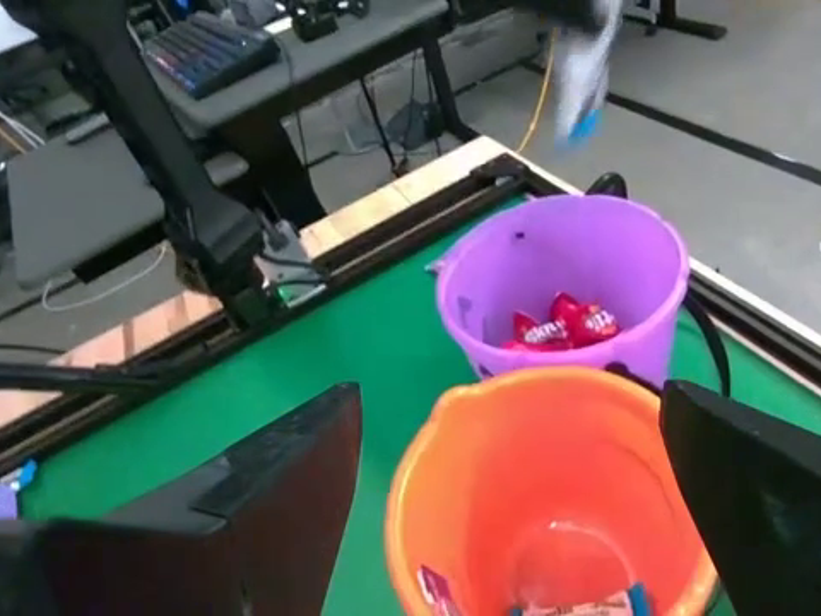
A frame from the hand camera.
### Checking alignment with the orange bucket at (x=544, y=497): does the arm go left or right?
Right.

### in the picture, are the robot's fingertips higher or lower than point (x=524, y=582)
Higher.

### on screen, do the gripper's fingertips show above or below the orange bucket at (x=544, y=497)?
Above.

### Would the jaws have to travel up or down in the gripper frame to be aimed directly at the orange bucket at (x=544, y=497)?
Down.

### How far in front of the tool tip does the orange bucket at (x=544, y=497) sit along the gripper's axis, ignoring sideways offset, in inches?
8.5 in.

